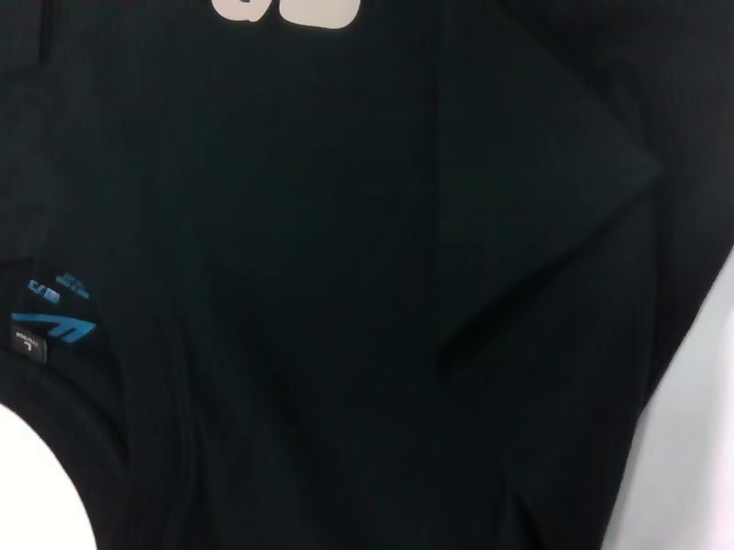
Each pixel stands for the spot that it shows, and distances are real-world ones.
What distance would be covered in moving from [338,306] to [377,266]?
0.065 ft

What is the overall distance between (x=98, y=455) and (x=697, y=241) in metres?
0.23

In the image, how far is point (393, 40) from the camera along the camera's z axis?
9.66 inches

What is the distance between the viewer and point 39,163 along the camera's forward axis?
1.013 feet

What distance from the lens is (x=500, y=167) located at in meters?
0.22

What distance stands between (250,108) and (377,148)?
0.190 ft

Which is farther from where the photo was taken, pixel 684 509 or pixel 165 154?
pixel 165 154

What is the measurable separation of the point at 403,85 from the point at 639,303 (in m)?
0.11

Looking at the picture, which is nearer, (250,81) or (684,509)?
(684,509)

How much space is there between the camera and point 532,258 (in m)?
0.21

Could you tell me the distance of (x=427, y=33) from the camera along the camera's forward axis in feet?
0.79

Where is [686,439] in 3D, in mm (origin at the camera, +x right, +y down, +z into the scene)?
(86, 45, 192)

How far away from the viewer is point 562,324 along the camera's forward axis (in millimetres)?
211

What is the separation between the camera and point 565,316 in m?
0.21

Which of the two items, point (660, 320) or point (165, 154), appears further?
point (165, 154)

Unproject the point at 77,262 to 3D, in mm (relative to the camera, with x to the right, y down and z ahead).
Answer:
(-123, -6, 291)

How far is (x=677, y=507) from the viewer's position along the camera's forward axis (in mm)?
191

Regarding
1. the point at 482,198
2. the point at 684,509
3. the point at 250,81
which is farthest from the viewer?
the point at 250,81

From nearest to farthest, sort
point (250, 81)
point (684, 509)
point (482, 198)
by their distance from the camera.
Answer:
point (684, 509), point (482, 198), point (250, 81)

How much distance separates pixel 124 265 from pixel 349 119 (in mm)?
110

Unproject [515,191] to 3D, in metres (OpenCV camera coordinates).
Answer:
(0.044, -0.027, 0.219)

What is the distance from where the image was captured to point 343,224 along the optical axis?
0.24m

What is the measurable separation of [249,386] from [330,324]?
3.8cm
